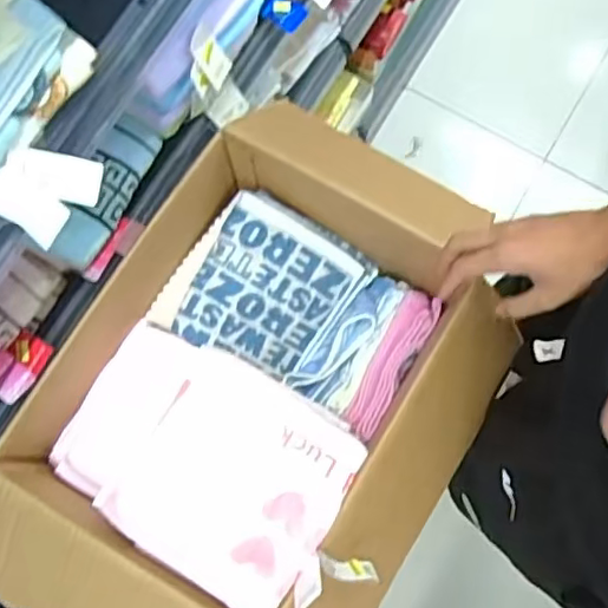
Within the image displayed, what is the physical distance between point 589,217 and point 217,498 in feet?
1.333

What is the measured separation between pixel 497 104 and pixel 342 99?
128.5 cm

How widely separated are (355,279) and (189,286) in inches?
7.68

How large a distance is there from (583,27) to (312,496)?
2271 millimetres

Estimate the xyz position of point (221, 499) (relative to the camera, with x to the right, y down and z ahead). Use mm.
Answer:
(-75, 179, 619)

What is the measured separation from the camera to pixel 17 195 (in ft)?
1.817

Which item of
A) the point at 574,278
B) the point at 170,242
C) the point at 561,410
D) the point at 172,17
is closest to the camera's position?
the point at 561,410

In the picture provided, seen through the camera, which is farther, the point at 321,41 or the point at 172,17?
the point at 321,41

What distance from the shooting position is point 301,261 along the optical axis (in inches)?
30.65

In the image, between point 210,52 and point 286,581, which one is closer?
point 286,581

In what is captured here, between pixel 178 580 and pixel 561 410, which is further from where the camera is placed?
pixel 178 580

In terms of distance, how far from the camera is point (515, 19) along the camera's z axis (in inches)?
89.22

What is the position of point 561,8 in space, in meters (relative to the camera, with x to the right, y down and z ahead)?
(0.855, -0.980, 2.256)

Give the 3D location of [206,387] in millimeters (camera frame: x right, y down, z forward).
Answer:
(-96, 83, 669)

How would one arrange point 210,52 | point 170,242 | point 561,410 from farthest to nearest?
1. point 170,242
2. point 210,52
3. point 561,410

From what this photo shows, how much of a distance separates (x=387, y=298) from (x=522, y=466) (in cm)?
25.6

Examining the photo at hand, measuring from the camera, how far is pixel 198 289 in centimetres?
77.7

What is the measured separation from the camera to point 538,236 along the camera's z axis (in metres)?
0.573

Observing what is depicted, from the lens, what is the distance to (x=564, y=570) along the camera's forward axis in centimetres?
49.3

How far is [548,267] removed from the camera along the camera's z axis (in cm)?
57.4

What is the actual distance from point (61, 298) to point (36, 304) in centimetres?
4.3

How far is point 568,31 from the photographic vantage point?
2330 mm

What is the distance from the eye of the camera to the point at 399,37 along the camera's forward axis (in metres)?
1.432
